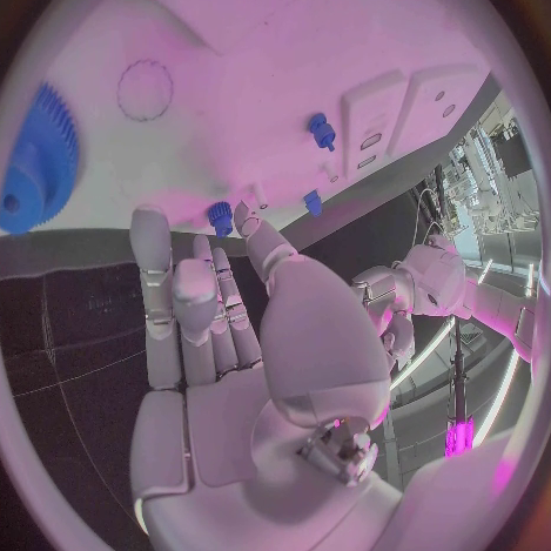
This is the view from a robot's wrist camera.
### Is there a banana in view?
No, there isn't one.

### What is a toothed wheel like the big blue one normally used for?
Transmitting rotation

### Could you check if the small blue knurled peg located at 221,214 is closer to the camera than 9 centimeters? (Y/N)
N.

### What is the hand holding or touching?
Its fingertips are by a small blue ridged piece, but it's unclear whether they are gripping it.

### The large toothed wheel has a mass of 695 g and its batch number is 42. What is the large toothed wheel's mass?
695 g

